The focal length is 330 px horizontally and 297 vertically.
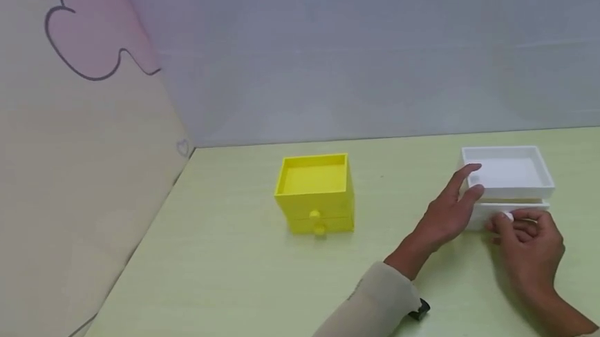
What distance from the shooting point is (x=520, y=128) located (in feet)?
2.085

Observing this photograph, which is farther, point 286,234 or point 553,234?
point 286,234

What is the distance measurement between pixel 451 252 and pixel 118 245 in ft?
1.851

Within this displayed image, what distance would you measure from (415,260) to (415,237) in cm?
3.5

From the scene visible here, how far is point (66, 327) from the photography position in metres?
0.515

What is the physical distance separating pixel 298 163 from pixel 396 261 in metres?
0.244

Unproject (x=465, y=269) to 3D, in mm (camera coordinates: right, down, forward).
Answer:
(250, 169, 464)

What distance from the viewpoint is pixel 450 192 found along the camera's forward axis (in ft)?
1.457

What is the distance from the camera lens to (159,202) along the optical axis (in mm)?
723

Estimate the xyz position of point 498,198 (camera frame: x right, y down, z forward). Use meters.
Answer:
(0.272, 0.045, 0.424)

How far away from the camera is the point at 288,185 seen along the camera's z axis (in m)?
0.526

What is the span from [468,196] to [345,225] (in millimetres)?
216

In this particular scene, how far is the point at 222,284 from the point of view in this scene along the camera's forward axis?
0.547 m

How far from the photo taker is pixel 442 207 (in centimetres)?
42.7

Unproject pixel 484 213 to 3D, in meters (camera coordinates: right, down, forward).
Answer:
(0.288, 0.077, 0.481)

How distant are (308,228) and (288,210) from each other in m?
0.054

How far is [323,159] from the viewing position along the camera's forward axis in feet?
1.804

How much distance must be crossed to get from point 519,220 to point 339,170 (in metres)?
0.276

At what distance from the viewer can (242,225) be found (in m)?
0.633
